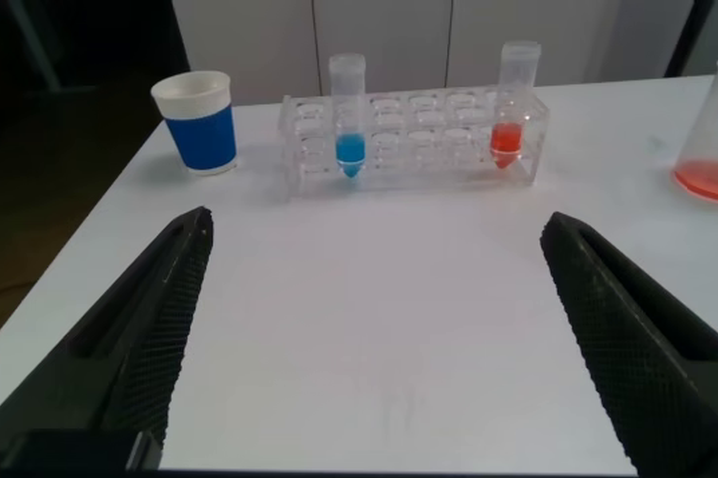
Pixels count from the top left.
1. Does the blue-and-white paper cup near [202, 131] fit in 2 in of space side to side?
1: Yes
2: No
2: No
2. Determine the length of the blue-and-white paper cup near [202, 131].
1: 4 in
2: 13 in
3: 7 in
1: 4 in
